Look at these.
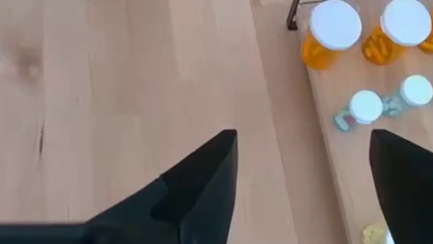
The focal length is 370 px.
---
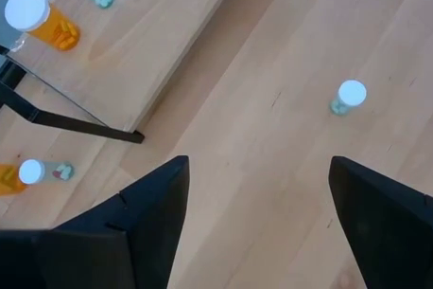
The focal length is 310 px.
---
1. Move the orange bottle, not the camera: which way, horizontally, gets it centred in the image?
Right
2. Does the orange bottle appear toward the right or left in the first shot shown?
Right
